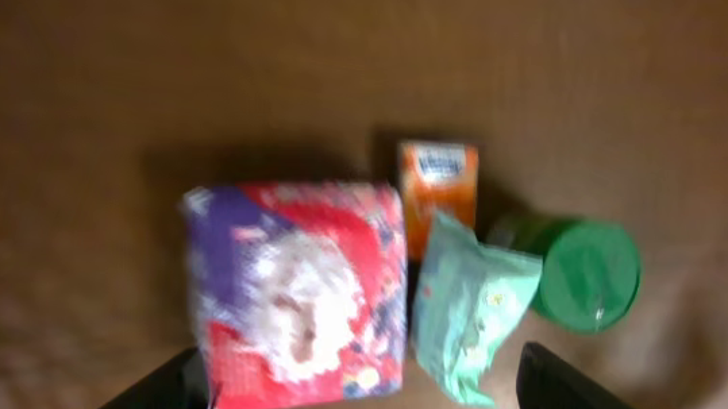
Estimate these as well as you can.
### Would telling the robot to swing its gripper leftward in the camera frame send it away from it or toward it, with respect to the green packet near (477, 278)?
Away from it

### Would you need to add to the green packet near (477, 278)'s x-coordinate to reach the centre's x?
No

### If someone wants the gripper to back off from the orange packet near (438, 178), which way, right or left, should they move it in the camera's view?
Left

